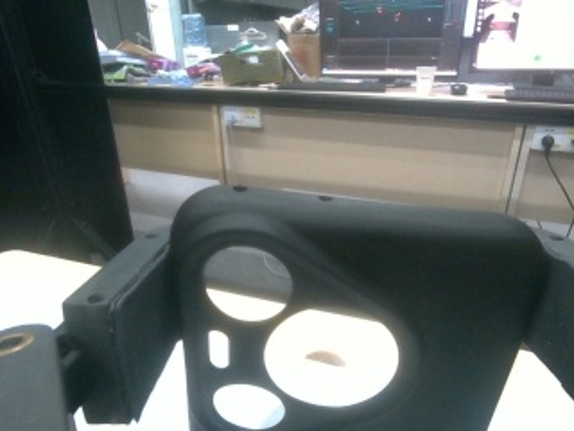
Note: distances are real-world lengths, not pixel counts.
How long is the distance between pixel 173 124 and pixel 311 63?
68.1cm

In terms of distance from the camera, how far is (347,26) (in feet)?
5.465

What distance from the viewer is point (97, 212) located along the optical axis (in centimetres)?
152.5

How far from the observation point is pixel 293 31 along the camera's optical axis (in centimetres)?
175.6

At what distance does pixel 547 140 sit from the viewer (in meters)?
1.244

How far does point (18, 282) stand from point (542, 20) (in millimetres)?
1799

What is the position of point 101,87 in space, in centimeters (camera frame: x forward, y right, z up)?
(125.5, -57.8, 40.2)

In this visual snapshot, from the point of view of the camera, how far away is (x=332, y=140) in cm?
155.2

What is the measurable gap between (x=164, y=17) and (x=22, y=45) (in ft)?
11.423

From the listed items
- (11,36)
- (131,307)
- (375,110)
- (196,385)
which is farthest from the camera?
(11,36)

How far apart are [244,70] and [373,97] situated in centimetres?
80.6

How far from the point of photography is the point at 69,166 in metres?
1.466

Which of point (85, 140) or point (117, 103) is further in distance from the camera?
point (117, 103)

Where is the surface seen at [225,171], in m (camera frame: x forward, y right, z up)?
(1.772, -0.273, 0.197)

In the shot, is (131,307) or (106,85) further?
(106,85)

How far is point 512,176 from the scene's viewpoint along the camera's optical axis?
1.352 metres

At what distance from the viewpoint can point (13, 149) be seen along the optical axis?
141.7cm
